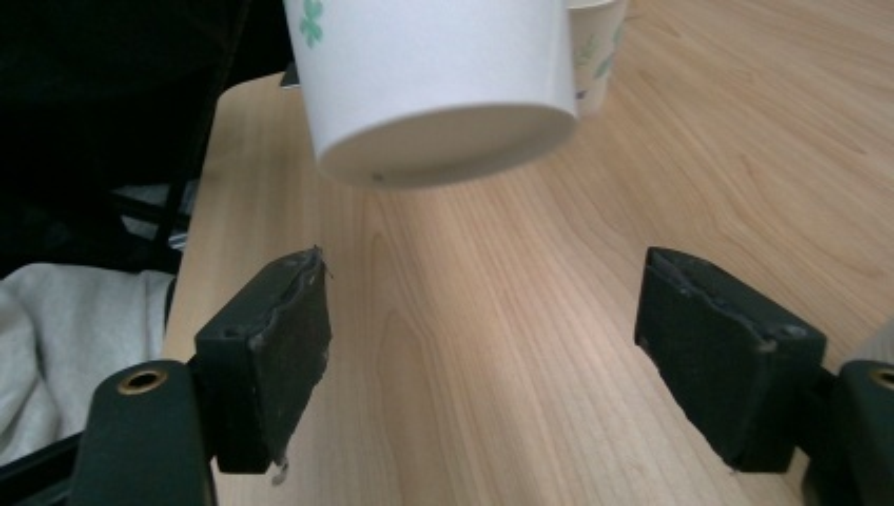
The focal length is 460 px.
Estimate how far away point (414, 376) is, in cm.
21.0
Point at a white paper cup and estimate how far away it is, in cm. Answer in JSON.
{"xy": [439, 87], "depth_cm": 7.6}
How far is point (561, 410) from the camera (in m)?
0.189
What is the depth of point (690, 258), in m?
0.093
